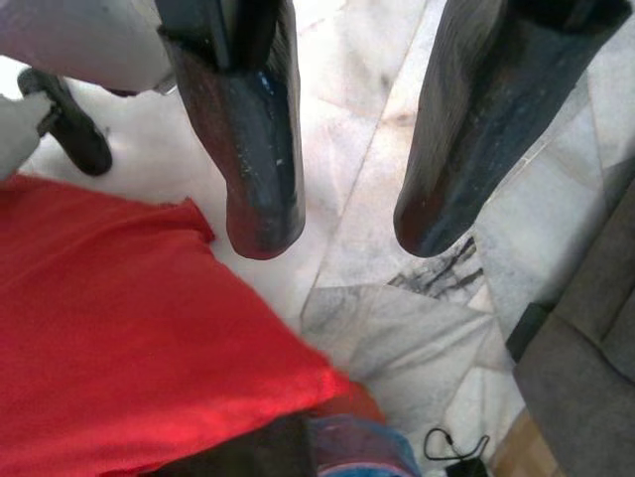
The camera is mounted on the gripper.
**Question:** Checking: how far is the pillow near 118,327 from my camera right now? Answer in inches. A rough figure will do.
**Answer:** 13 inches.

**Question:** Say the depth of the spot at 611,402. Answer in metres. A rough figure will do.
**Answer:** 0.62 metres.

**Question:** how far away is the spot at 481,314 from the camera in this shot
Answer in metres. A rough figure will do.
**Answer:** 0.87 metres.

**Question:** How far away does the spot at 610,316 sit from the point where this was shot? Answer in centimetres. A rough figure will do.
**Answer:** 66 centimetres.

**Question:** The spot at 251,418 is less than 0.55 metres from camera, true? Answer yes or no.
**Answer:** Yes.

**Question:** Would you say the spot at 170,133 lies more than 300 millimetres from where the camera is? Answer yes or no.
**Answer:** Yes.

